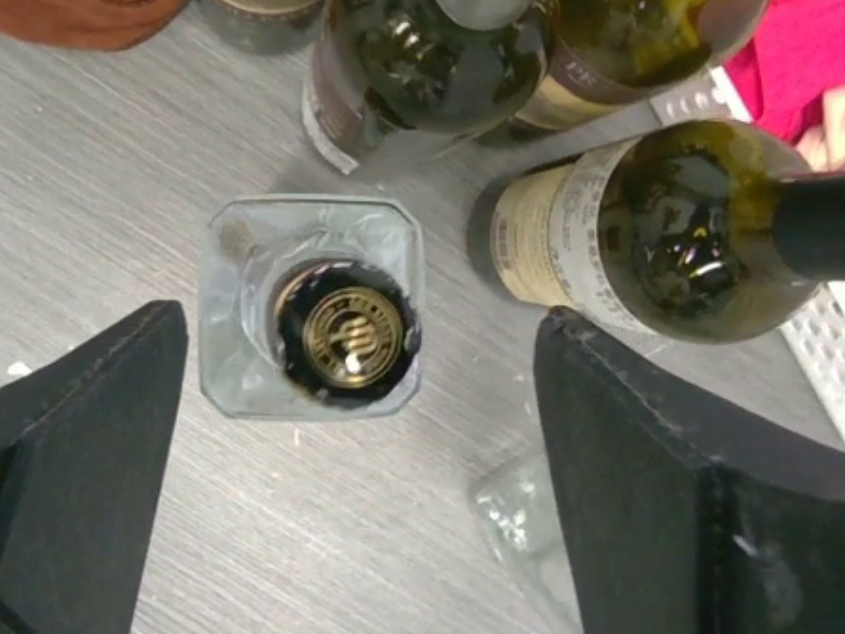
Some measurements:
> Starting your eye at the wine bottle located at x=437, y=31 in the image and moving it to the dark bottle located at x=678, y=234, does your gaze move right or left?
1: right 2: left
1
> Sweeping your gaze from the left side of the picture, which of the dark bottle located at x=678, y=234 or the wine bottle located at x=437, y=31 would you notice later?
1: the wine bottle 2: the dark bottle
2
